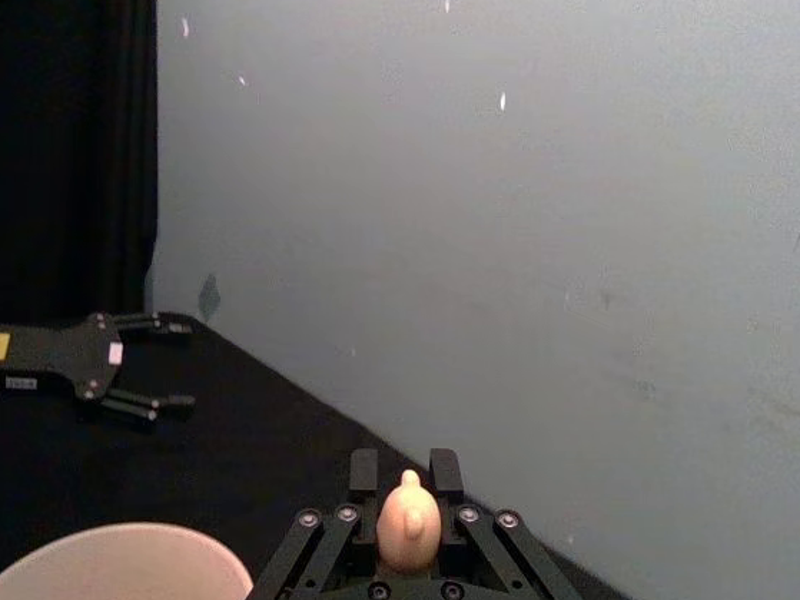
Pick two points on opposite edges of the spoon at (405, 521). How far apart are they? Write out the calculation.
Real size ≈ 1.5 cm
Opposite edges: (377, 521), (441, 521)
Size in the image = 441 − 377 = 64 px
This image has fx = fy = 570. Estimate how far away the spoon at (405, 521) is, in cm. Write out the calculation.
Depth = focal length × real size / size in the image = 570 × 1.5 / 64 = 13.4 cm
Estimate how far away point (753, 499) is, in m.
0.371
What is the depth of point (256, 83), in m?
0.743
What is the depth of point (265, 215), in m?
0.750
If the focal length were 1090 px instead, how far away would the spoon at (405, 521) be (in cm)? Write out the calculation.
Depth = focal length × real size / size in the image = 1090 × 1.5 / 64 = 25.5 cm
